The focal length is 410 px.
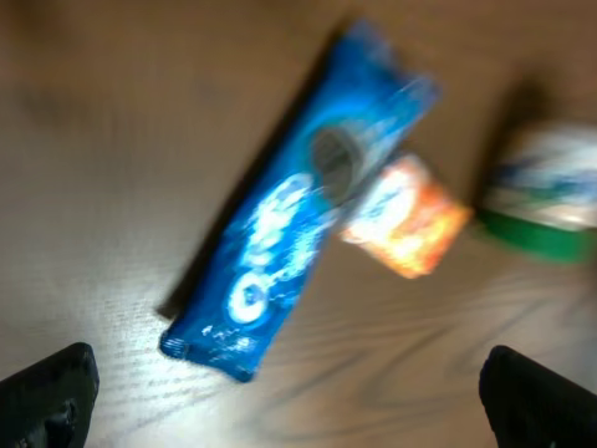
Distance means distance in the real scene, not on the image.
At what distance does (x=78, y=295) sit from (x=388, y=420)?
27.2 centimetres

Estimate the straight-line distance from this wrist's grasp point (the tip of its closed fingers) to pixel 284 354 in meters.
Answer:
0.187

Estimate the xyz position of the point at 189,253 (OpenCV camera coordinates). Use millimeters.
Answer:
(-60, 16, 222)

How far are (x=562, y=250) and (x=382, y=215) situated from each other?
0.118 meters

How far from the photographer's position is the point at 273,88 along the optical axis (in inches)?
8.40

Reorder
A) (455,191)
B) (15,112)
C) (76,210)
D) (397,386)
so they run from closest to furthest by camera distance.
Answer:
(15,112) → (76,210) → (455,191) → (397,386)

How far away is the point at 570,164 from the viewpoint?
0.248 m

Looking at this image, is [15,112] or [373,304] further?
[373,304]

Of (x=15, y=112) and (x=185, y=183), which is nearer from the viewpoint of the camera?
(x=15, y=112)

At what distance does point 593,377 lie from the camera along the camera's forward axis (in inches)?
19.36

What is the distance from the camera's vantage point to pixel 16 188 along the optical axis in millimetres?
177

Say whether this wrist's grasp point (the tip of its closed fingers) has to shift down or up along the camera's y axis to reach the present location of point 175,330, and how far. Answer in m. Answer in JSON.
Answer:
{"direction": "down", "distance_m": 0.026}

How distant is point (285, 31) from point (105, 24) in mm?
86

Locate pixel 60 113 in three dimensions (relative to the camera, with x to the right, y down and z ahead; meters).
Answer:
(-0.106, -0.049, 0.175)

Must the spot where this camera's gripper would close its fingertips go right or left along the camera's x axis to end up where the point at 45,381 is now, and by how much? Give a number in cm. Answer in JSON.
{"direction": "left", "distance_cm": 4.4}

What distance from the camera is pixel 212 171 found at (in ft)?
0.700

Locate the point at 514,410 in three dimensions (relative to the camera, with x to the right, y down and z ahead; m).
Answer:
(0.044, 0.038, 0.084)

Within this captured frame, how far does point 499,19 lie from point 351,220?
0.161m

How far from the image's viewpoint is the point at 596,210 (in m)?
0.255

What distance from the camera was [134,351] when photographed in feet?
0.743

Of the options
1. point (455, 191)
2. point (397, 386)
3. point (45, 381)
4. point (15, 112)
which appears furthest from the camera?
point (397, 386)

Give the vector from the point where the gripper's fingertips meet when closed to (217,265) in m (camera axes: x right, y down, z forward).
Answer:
(-0.040, -0.011, 0.122)

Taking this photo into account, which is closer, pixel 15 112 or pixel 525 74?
pixel 15 112

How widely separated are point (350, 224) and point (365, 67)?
0.310 ft

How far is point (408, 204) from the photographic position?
0.270 metres

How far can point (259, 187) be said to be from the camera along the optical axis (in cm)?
21.5

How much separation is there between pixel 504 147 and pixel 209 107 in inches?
8.58
